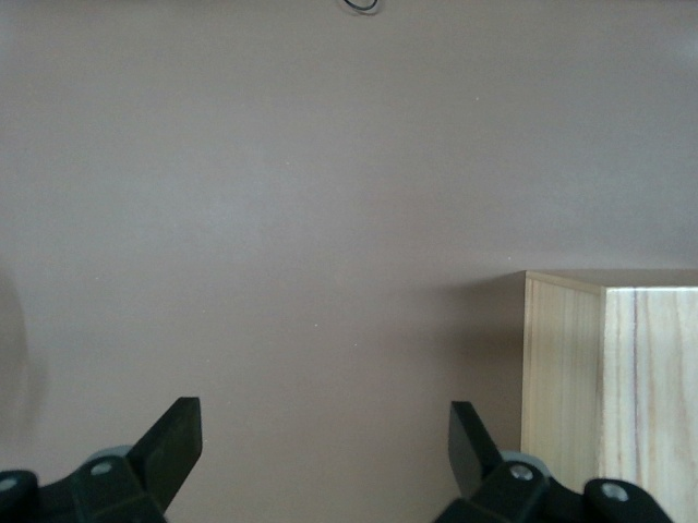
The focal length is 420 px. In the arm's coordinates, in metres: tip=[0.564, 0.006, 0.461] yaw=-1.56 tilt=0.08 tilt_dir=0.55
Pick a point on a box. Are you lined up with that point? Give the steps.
Box: at (611, 382)
Where the gripper would land: (358, 301)
Offset right in the image ≈ 0.252 m
Offset up in the image ≈ -0.065 m
Image right, in the arm's axes = (cos(yaw), sin(yaw)) = (cos(-1.56), sin(-1.56)) = (0.011, -1.000)
Image up, in the arm's axes = (-sin(yaw), cos(yaw)) = (1.000, 0.011)
Move = offset right × image right + offset up × image up = 0.252 × (0.011, -1.000) + (-0.065) × (1.000, 0.011) = (-0.062, -0.253) m
Target = tip + move = (0.564, 0.006) + (-0.062, -0.253) = (0.502, -0.247) m
Distance to move = √((-0.062)² + (-0.253)²) = 0.260 m
Lined up (within 0.02 m)? 0.260 ≥ 0.02, so no
